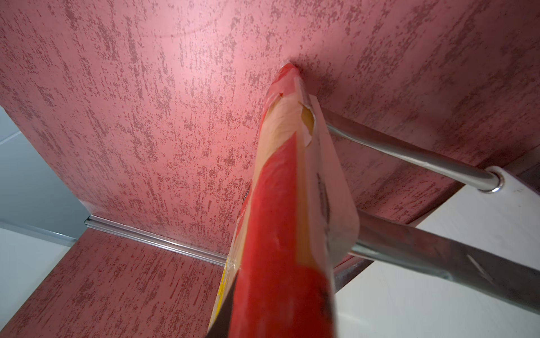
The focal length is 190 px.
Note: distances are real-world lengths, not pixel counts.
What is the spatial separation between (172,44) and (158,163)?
267mm

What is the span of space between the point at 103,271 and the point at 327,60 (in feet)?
3.052

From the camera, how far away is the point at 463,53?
224mm

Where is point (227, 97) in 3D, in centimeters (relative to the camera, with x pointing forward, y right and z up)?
(30.6, -6.3, 10.1)

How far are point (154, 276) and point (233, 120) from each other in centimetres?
70.2

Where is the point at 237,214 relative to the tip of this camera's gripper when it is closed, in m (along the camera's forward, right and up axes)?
(0.458, -0.084, -0.086)

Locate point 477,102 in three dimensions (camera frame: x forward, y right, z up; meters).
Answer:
(0.256, 0.285, 0.079)

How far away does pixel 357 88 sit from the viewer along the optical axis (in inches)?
10.56

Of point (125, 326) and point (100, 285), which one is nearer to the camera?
point (125, 326)

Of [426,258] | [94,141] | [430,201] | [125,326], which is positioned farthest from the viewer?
[125,326]

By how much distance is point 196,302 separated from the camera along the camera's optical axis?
7.1 centimetres

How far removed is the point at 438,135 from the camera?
0.971 feet

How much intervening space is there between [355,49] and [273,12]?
0.109 m

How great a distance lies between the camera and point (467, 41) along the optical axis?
0.216 meters

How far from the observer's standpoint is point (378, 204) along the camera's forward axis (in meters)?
0.428

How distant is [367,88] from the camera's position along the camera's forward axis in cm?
26.5

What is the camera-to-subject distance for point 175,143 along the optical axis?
391 mm

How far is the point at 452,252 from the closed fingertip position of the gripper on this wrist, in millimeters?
114

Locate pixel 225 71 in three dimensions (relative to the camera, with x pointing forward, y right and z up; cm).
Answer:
(27.9, -6.0, 12.7)

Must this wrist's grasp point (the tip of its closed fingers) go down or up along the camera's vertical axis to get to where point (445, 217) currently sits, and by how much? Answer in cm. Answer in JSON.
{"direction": "down", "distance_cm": 2.9}

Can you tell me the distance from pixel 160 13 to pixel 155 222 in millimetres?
645

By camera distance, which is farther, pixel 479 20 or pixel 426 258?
pixel 479 20

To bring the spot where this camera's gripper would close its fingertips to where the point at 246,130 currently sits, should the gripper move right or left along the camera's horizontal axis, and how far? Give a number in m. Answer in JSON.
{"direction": "left", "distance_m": 0.035}

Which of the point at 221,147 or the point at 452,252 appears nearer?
the point at 452,252

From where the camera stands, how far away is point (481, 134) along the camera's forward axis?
0.285 metres

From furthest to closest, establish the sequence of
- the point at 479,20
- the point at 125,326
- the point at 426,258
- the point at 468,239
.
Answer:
1. the point at 125,326
2. the point at 468,239
3. the point at 479,20
4. the point at 426,258

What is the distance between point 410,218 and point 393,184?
138 mm
